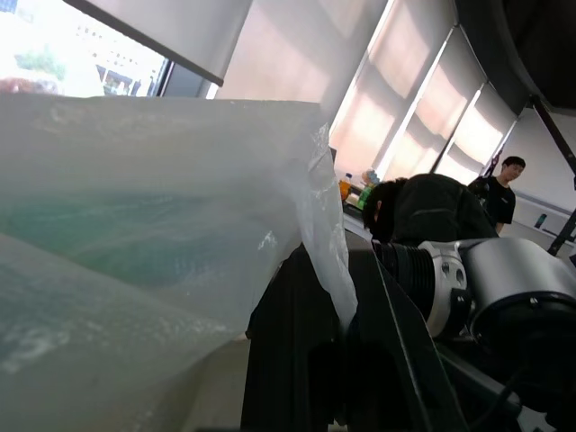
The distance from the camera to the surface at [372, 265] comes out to 2.8 in.
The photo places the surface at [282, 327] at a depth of 2.5 in.
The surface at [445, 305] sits 9.1 in from the camera.
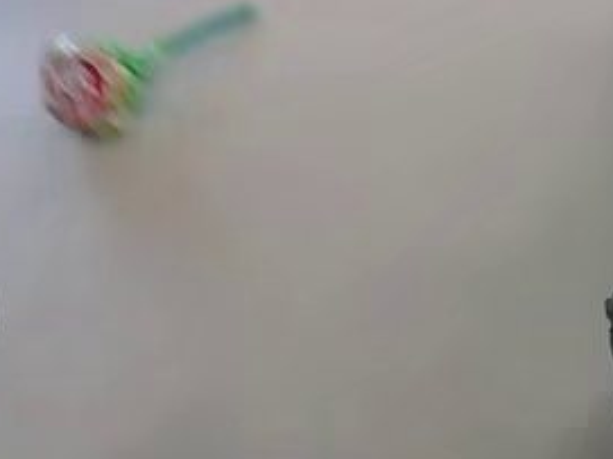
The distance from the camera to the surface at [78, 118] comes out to 8.6 in.
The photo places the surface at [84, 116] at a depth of 8.6 in.
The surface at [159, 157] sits 8.3 in from the camera.
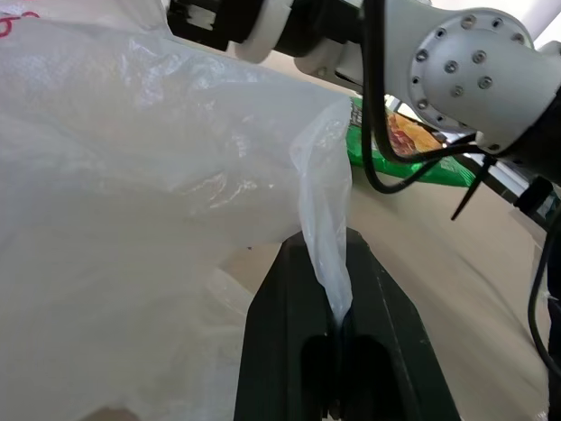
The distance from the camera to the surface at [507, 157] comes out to 7.5 in.
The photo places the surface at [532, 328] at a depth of 10.3 in.
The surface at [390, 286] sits 2.6 in from the camera.
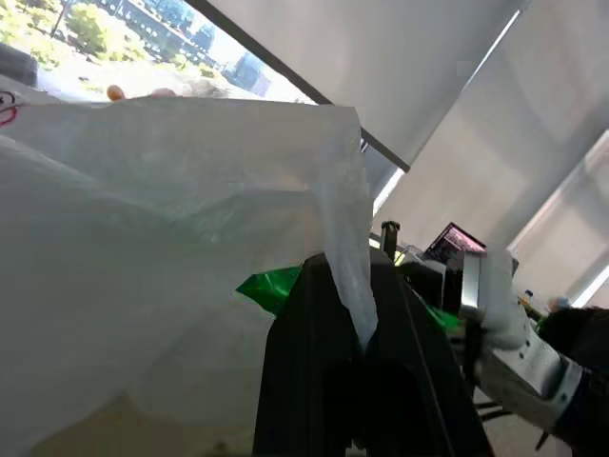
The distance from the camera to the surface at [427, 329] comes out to 2.6 in.
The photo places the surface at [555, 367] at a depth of 11.3 in.
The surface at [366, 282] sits 2.8 in from the camera.
